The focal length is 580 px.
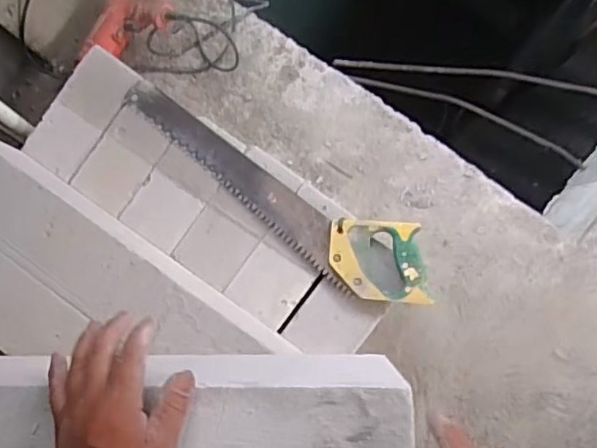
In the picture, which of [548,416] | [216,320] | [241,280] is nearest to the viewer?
[216,320]

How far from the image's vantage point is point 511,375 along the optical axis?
103.4 cm

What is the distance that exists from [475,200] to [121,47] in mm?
689

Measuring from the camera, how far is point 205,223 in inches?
34.19

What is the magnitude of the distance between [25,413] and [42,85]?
83.0 cm

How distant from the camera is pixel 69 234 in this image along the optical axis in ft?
2.197

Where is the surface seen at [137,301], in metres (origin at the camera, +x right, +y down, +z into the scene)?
(-0.189, 0.090, 0.654)

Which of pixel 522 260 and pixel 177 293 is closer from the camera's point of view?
pixel 177 293

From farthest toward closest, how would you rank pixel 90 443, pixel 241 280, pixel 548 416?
pixel 548 416
pixel 241 280
pixel 90 443

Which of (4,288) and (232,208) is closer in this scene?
(4,288)

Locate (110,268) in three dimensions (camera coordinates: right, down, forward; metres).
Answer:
(-0.224, 0.052, 0.663)

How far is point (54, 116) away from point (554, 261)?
2.814ft

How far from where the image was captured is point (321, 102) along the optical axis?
1.087m

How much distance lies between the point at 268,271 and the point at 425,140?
403mm

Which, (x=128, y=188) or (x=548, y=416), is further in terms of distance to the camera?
(x=548, y=416)

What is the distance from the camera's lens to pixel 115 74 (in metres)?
0.884

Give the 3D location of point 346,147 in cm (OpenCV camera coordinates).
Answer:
(7.9, -13.4, 107.3)

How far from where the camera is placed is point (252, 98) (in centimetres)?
109.0

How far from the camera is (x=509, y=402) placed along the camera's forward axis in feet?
3.366

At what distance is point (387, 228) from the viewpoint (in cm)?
83.5

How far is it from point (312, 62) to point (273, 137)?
15.4 centimetres

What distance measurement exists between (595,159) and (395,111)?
0.493 metres

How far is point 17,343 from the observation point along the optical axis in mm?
673
